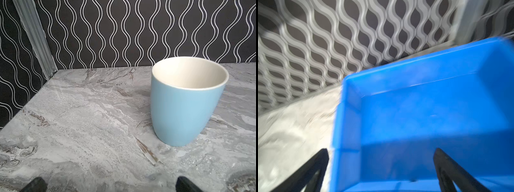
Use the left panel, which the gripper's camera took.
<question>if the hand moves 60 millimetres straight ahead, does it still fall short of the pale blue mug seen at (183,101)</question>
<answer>yep</answer>
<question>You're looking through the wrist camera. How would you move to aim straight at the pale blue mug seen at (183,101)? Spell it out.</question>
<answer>eighty millimetres to the right / twenty-five millimetres up</answer>
